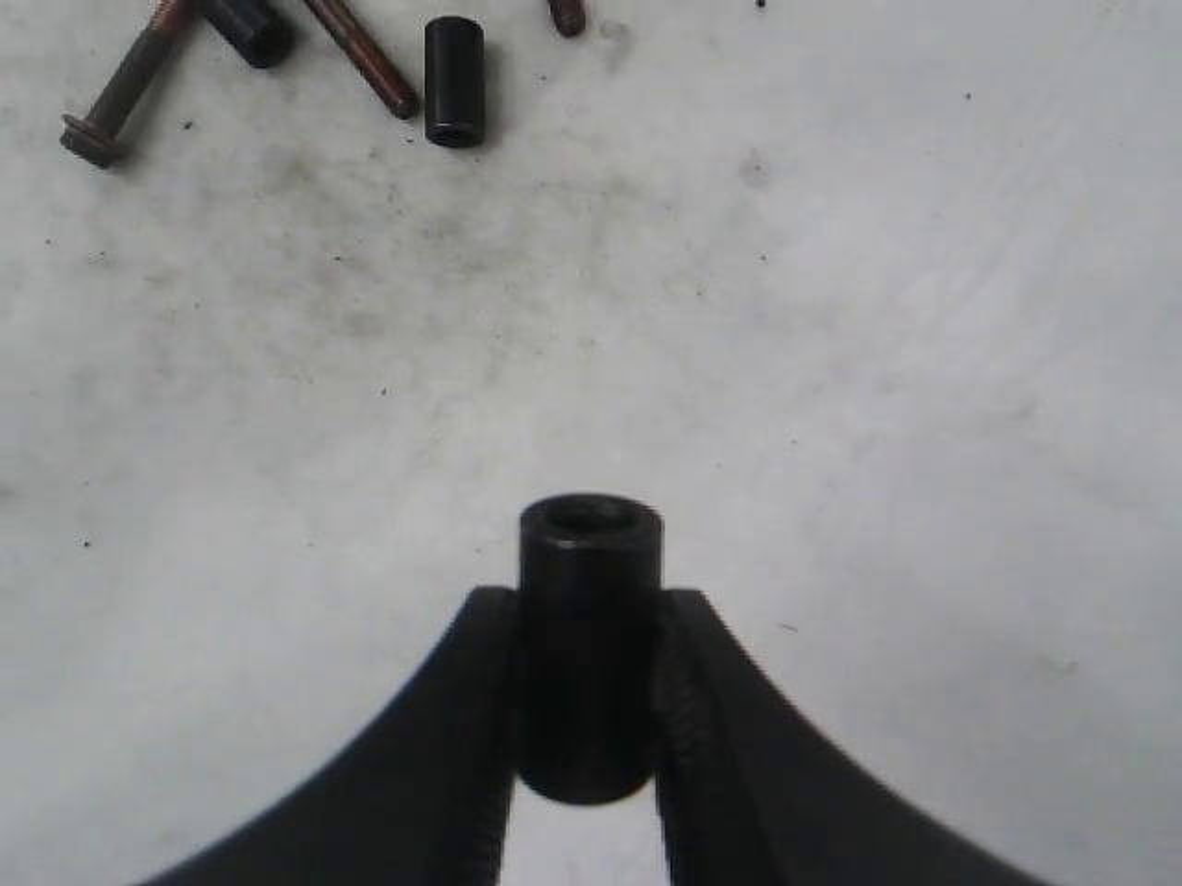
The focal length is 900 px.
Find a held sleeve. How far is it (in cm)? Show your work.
Position in the image: (586, 556)
Edge pixels: (586, 804), (591, 494)
Size in the image = √((591 - 586)² + (804 - 494)²) = 310 px
Actual size ≈ 3.7 cm
Distance = focal length × actual size / size in the image = 900 × 3.7 / 310 = 10.7 cm
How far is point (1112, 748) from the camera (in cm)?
23.3
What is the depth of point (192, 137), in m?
0.299
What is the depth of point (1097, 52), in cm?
25.2
